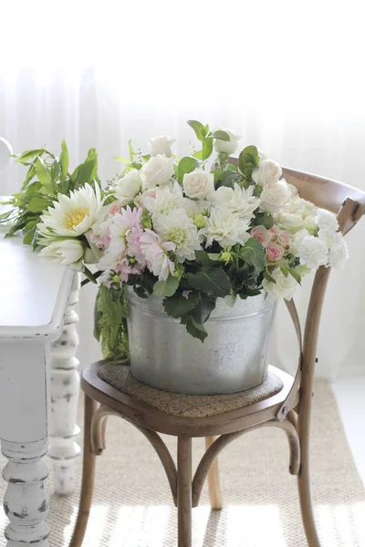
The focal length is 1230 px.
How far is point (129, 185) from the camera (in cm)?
247.6
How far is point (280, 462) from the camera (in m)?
3.473
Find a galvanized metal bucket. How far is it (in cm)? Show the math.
Location: (197, 358)
Edge pixels: (130, 347), (266, 345)
Apparent span = sqrt((266 - 130)^2 + (347 - 345)^2) = 136 px
Physical span: about 28.4 cm
Depth = focal length * physical span / apparent span = 1230 * 28.4 / 136 = 256.9 cm
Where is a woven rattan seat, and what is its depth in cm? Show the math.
Location: (185, 401)
Edge pixels: (99, 377), (280, 390)
Apparent span = sqrt((280 - 99)^2 + (390 - 377)^2) = 181 px
Physical span: about 38.1 cm
Depth = focal length * physical span / apparent span = 1230 * 38.1 / 181 = 258.9 cm
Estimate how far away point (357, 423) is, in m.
3.795
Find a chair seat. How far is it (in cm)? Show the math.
Location: (183, 407)
Edge pixels: (85, 392), (278, 410)
Apparent span = sqrt((278 - 85)^2 + (410 - 392)^2) = 194 px
Physical span: about 40.6 cm
Depth = focal length * physical span / apparent span = 1230 * 40.6 / 194 = 257.4 cm
